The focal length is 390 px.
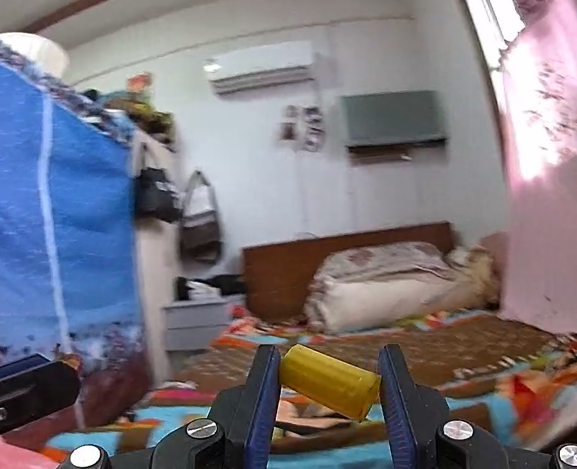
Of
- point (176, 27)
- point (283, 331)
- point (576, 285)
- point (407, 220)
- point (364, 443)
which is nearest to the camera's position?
point (364, 443)

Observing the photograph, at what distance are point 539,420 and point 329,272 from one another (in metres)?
1.661

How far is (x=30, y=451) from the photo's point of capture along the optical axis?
0.396 metres

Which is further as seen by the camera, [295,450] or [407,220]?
[407,220]

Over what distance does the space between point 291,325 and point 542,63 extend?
1865 millimetres

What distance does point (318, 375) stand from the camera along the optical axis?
111 mm

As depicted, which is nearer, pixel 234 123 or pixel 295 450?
pixel 295 450

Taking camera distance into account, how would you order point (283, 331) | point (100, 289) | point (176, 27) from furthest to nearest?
point (176, 27)
point (283, 331)
point (100, 289)

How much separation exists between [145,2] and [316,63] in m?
1.668

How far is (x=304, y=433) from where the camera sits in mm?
627

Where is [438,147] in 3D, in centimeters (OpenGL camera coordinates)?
(105.9, 63.2, -261.4)

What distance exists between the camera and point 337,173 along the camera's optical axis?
8.862ft

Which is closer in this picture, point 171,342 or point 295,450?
point 295,450

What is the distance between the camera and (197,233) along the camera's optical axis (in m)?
2.668

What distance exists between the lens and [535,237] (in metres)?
1.364

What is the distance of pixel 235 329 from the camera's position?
208.7 centimetres

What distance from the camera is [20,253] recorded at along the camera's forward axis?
1074 mm

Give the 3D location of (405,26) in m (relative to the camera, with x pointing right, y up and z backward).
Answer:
(0.905, 1.704, -2.756)

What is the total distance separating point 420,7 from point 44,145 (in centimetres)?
268.1

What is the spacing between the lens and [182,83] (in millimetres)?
2936

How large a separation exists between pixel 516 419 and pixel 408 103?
246.0cm

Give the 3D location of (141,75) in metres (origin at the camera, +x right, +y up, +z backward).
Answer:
(-1.276, 1.362, -2.996)

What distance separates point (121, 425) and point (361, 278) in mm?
1520
